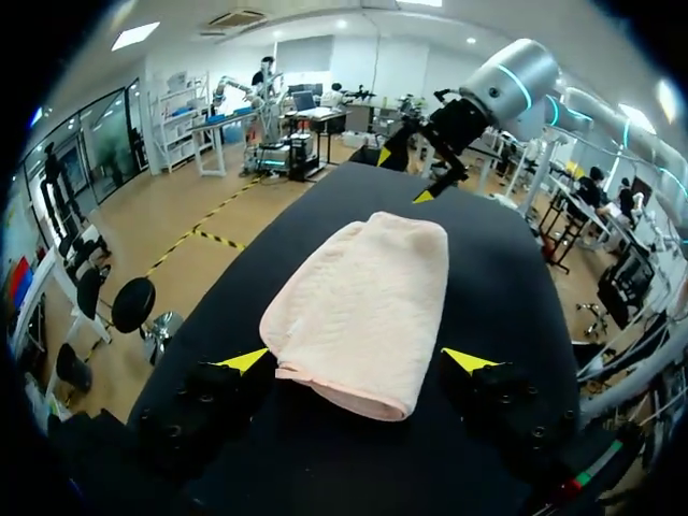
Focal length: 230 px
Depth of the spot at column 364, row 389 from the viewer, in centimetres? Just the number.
19.8

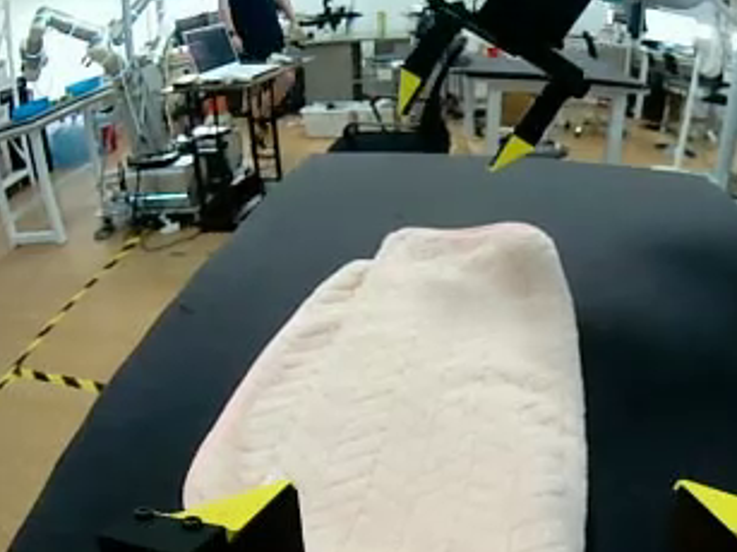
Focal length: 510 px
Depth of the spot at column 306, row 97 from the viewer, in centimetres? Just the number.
382.7

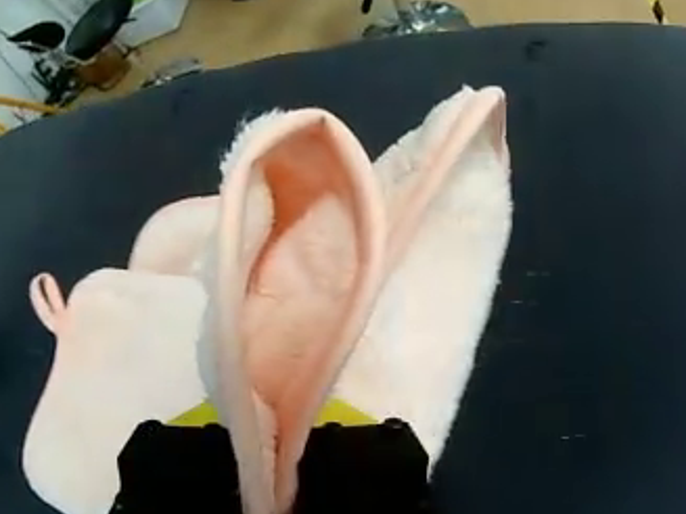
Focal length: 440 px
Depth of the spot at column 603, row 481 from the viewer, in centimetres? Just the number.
15.1

